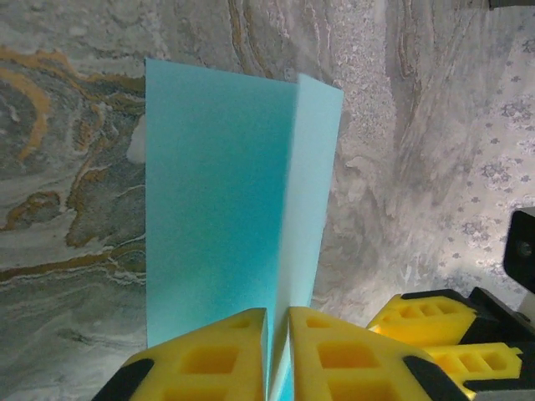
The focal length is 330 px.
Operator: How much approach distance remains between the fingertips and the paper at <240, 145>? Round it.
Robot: 3 centimeters
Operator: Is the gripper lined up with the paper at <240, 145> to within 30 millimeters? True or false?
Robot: false
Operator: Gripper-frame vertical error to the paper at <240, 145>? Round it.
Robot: up 4 centimeters
